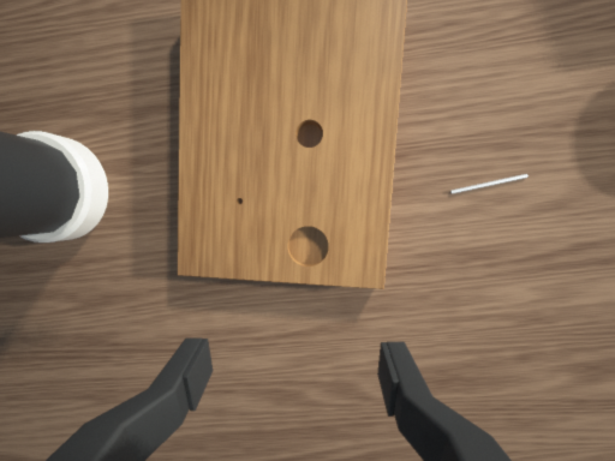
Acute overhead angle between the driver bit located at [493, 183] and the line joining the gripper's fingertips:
13 deg
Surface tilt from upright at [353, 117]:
90 deg
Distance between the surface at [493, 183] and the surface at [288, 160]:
6 inches
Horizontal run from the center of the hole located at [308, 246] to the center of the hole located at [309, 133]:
3 inches
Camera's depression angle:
84 deg
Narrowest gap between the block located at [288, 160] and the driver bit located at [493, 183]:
2 inches
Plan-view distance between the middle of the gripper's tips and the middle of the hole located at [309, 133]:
5 inches
